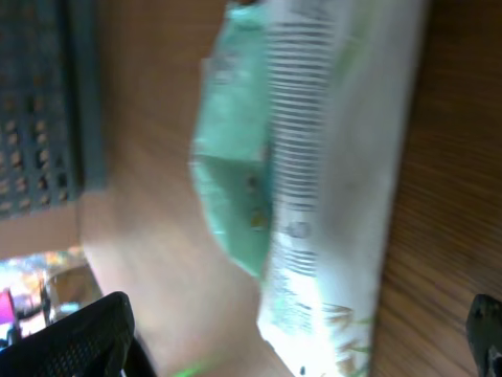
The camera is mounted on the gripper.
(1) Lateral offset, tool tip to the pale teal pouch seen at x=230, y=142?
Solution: 0.030m to the left
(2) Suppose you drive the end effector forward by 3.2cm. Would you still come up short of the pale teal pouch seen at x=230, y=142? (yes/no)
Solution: yes
